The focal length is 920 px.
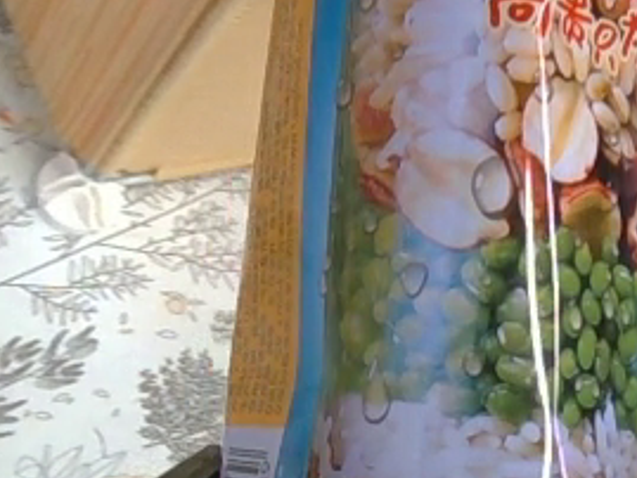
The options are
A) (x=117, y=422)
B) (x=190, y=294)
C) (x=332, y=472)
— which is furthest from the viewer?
(x=190, y=294)

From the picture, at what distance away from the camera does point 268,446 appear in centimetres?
11.0

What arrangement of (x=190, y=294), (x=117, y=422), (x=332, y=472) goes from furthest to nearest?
(x=190, y=294)
(x=117, y=422)
(x=332, y=472)

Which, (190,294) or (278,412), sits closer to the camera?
(278,412)

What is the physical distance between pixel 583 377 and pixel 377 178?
0.109 feet

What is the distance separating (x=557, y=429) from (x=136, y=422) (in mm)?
317

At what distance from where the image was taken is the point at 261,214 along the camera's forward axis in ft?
0.406

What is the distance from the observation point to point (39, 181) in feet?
1.347

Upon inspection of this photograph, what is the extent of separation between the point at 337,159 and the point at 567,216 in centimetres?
2.8

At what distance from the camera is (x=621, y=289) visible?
4.22 inches

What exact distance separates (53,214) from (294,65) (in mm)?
301

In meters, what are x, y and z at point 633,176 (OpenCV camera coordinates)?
(0.039, -0.008, 0.111)

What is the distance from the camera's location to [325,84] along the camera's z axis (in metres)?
0.118

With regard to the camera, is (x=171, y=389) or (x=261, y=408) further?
(x=171, y=389)

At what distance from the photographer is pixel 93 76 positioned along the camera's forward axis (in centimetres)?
37.8

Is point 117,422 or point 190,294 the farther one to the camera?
point 190,294

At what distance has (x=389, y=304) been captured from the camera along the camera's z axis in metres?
0.105

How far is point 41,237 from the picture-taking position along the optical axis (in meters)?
0.408

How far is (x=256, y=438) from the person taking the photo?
0.368 feet

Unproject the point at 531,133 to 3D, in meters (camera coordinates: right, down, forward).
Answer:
(0.025, -0.012, 0.107)

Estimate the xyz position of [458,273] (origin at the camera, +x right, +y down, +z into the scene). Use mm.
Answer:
(16, 4, 103)
